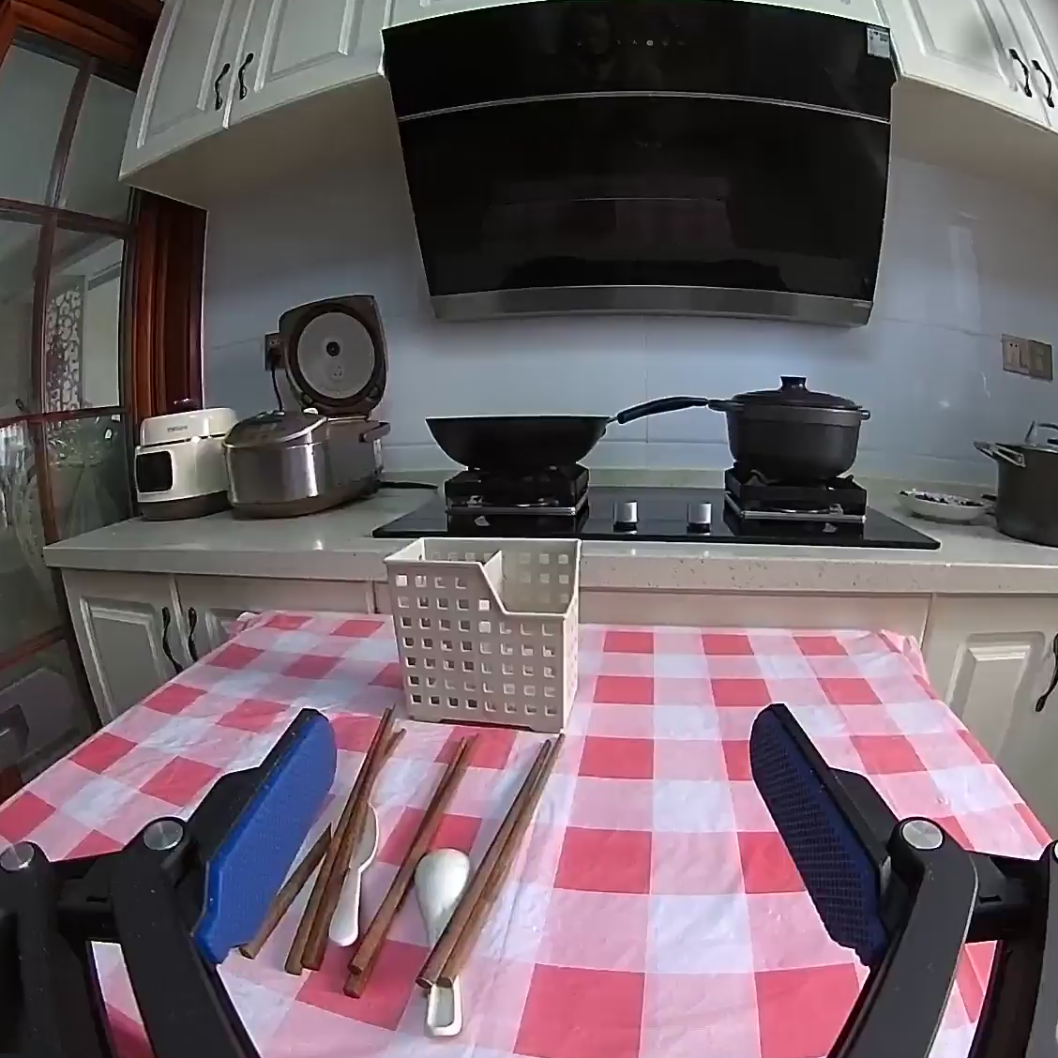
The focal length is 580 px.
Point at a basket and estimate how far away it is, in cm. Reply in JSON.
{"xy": [485, 613], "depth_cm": 45.0}
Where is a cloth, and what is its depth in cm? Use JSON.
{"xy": [657, 986], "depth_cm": 22.7}
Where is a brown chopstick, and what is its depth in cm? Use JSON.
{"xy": [360, 969], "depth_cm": 22.3}
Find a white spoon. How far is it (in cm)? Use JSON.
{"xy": [344, 927], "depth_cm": 25.7}
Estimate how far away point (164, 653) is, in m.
0.866
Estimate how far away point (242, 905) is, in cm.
6.7
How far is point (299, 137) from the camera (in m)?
0.927
